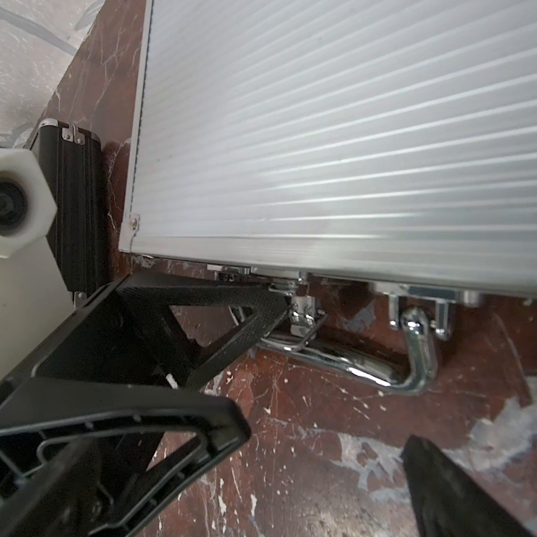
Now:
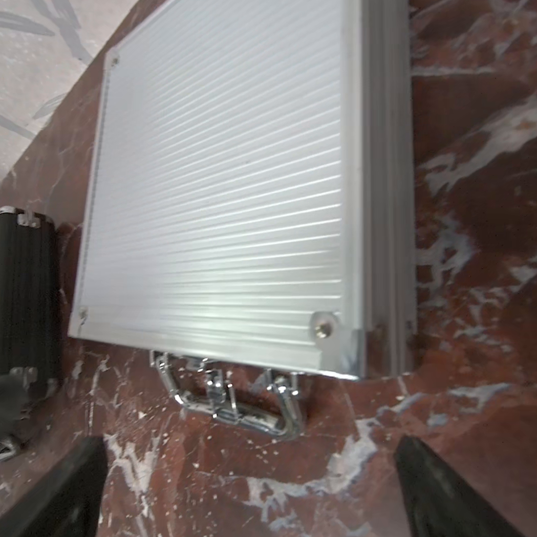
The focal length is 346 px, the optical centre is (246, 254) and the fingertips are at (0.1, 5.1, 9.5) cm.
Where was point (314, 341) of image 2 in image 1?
out of view
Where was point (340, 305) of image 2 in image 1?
out of view
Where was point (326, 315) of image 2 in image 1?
out of view
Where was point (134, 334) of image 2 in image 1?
[207, 242]
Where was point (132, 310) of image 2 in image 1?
[202, 217]
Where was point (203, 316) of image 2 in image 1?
[311, 211]
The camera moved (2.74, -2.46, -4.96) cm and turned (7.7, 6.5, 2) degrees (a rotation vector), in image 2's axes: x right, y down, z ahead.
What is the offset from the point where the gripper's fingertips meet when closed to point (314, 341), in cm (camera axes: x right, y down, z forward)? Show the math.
In image 1: out of view, so can't triangulate
Estimated depth ≈ 11.9 cm
Right of the camera ≈ 2.3 cm
Down from the camera ≈ 2.8 cm
Offset = (right, down, depth) - fingertips = (2.3, 2.8, 11.9) - (0.1, 5.1, 9.5) = (2.2, -2.3, 2.4) cm
Would the fingertips close on that exact spot? no
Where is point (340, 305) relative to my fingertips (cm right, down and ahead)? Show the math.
In image 1: out of view, so can't triangulate
Estimated depth ≈ 11.6 cm
Right of the camera = (x - centre x) × depth / focal length = (340 - 246) × 11.6 / 346 = 3.2 cm
Down from the camera = (y - centre y) × depth / focal length = (305 - 254) × 11.6 / 346 = 1.7 cm
Offset = (right, down, depth) - fingertips = (3.2, 1.7, 11.6) - (0.1, 5.1, 9.5) = (3.1, -3.4, 2.1) cm
Would the fingertips close on that exact spot? no
